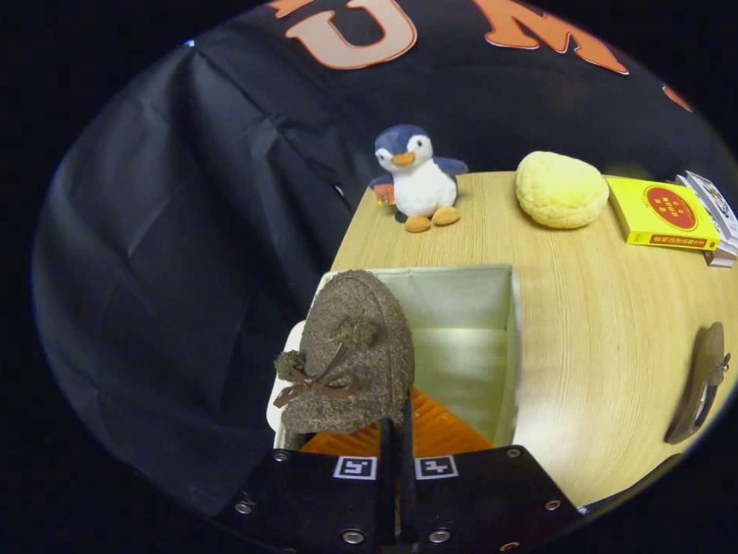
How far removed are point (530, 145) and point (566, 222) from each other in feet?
1.014

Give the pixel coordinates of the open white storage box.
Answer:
(512, 338)

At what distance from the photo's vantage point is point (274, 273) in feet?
2.710

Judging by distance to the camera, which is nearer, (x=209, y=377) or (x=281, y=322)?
(x=209, y=377)

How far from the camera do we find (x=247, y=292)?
28.06 inches

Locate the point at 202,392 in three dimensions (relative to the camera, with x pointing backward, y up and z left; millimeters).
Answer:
(-501, -345, 464)

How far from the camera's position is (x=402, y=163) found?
1.244ft

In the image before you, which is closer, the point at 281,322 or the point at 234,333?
the point at 234,333

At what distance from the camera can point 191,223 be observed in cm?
55.0

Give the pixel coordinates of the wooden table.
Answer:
[613,346]

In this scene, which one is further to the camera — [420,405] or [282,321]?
[282,321]

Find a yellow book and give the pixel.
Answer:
(659, 213)

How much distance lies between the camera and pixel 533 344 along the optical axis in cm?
27.7

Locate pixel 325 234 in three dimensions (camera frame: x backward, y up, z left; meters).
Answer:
(-0.911, 0.180, 0.162)

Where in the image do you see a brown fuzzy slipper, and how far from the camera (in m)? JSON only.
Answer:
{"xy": [351, 362], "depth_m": 0.129}

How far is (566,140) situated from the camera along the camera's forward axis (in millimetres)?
367

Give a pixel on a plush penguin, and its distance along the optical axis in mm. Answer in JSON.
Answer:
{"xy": [420, 178], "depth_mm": 413}

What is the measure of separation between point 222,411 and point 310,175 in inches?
34.55

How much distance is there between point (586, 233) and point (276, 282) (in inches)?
34.09

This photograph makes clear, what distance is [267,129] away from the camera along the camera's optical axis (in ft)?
2.013

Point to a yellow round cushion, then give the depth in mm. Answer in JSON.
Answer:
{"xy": [560, 189], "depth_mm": 280}

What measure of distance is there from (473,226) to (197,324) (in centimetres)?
71.3

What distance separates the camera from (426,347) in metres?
0.303
